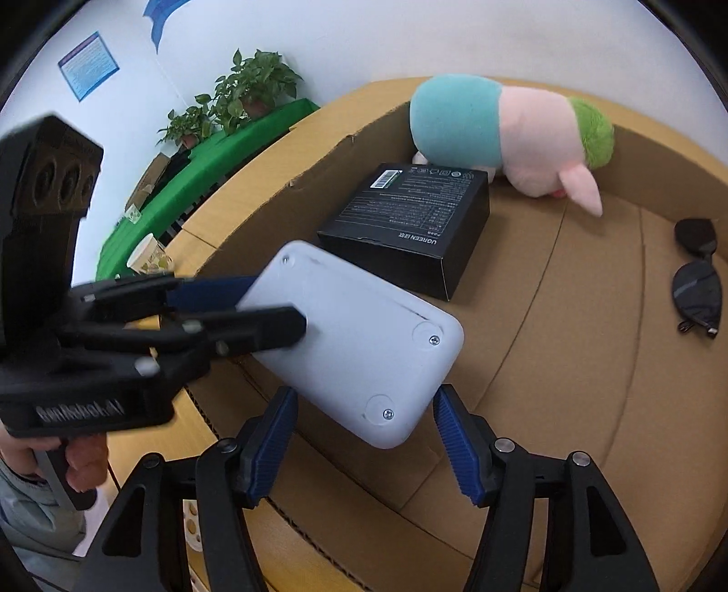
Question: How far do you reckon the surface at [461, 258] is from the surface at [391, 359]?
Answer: approx. 9.9 cm

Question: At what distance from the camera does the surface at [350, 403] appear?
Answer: approx. 11.7 cm

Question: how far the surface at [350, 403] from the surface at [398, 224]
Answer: approx. 11.5 cm

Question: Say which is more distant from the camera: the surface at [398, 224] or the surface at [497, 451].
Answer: the surface at [398, 224]

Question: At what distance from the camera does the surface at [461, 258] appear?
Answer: approx. 17.9 cm

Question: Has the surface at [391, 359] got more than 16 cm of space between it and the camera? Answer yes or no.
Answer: no

